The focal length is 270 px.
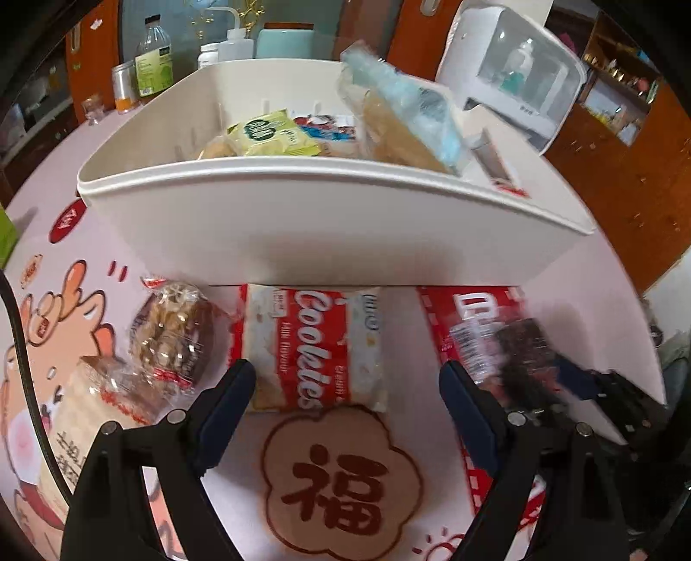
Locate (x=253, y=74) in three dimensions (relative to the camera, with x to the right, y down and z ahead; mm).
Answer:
(-99, -238, 204)

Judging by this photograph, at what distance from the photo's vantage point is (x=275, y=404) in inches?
4.37

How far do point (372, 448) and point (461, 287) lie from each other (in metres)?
0.127

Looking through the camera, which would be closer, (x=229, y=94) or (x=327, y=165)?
(x=327, y=165)

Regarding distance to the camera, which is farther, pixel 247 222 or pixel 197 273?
pixel 197 273

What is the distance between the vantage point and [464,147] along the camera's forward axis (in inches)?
4.71

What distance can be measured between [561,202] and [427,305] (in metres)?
0.146

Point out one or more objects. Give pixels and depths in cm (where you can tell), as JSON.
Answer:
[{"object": "white bin", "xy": [328, 233], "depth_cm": 11.4}, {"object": "clear-wrapped nut snack", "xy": [173, 337]}]

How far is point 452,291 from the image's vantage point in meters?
0.178

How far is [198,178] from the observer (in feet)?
0.248

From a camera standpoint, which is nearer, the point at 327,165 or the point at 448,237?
the point at 327,165

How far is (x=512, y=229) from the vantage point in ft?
0.392

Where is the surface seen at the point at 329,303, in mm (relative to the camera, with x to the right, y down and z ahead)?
(-7, 5, 136)

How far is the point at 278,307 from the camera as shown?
0.434 ft

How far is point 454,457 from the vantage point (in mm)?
118

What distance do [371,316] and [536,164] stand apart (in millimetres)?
207

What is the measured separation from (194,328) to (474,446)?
0.122 meters

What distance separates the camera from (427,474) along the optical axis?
11.2 centimetres
